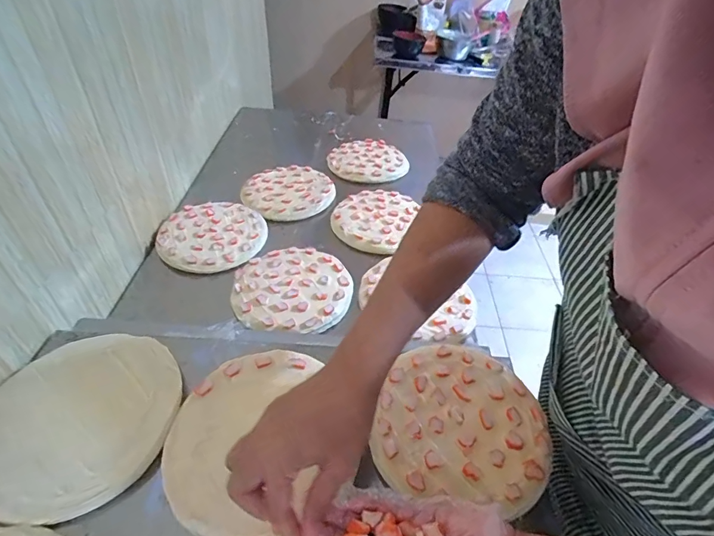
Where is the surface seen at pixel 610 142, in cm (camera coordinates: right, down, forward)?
(12.9, -6.4, 20.5)

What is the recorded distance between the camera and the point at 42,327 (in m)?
0.511

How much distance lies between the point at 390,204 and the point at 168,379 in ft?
1.864

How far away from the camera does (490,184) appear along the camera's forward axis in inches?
13.86

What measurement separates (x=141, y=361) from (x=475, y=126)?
0.445 m

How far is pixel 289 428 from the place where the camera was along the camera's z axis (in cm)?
27.9

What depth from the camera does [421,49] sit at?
1.784 m

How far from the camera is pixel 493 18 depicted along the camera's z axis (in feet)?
6.612

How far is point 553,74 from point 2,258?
1.851 ft

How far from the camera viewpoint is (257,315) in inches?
24.99

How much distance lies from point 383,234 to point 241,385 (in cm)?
43.1

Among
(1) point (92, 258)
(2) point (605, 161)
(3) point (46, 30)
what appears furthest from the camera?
(1) point (92, 258)

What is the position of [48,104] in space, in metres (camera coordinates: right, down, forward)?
(-0.371, -0.196, 0.481)

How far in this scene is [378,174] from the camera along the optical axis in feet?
3.137

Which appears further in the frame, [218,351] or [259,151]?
[259,151]

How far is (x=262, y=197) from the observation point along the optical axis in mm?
873

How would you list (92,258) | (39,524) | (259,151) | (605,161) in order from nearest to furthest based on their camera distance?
(605,161)
(39,524)
(92,258)
(259,151)

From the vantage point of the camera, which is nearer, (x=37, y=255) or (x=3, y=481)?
(x=3, y=481)

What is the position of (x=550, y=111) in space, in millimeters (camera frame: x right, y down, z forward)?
(133, -107, 276)

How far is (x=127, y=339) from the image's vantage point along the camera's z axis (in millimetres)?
497

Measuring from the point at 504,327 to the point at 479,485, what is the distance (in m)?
1.294

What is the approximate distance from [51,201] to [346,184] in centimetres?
57.8

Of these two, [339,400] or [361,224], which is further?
[361,224]
